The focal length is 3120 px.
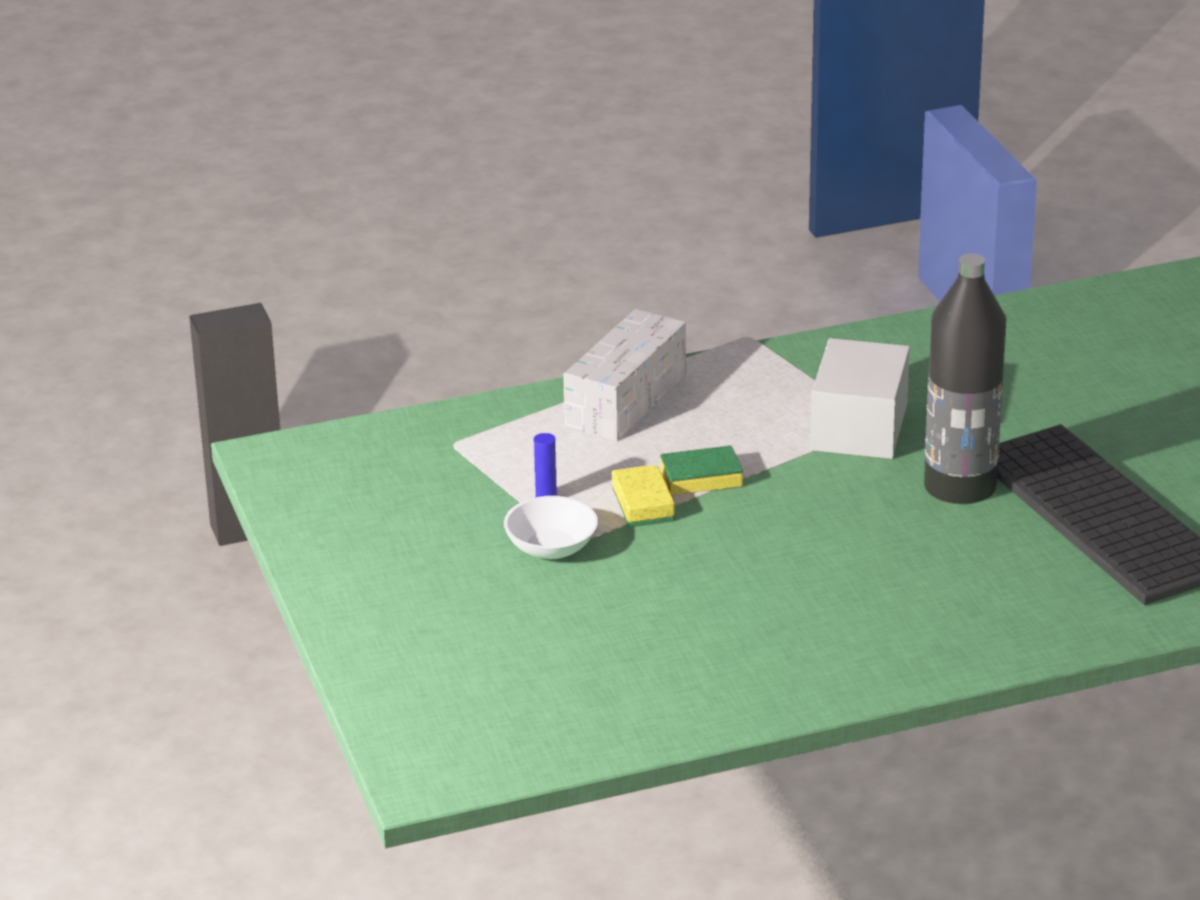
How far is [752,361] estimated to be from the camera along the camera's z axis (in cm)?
403.8

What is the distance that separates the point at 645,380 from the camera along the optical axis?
390.6cm

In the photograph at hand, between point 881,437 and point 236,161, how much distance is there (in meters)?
2.962

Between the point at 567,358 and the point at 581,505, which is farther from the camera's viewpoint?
the point at 567,358

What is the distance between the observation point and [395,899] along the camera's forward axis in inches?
177.68

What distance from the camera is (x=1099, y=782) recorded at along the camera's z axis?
4714 millimetres

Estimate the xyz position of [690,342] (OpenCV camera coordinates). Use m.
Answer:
(0.170, -0.201, 5.845)

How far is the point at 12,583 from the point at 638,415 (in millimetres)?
1676

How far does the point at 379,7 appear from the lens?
715.2cm

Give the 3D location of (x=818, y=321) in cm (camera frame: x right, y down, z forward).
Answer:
(41.3, -24.3, 590.4)

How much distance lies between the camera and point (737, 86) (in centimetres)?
677.0

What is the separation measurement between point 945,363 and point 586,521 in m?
0.461

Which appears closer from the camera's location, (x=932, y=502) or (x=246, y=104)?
(x=932, y=502)

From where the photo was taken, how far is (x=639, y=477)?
375.9 centimetres

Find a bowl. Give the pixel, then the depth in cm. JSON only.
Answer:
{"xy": [550, 526], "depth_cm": 370.9}

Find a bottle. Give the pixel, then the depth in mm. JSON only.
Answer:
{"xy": [965, 389], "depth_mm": 3663}

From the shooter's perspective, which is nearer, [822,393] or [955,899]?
[822,393]

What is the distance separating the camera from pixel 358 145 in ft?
21.524

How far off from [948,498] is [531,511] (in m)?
0.502
